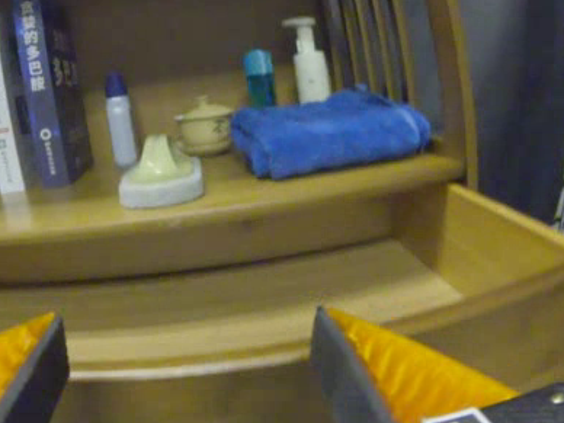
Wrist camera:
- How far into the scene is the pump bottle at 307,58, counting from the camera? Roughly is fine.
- 60 cm.
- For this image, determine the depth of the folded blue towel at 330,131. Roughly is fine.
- 43 cm.
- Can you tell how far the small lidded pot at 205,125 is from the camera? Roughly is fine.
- 58 cm.
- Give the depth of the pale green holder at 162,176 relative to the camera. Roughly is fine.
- 38 cm.
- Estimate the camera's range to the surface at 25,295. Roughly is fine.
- 47 cm.
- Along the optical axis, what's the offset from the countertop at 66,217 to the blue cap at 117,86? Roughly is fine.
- 19 cm.
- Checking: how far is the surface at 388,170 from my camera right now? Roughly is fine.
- 42 cm.
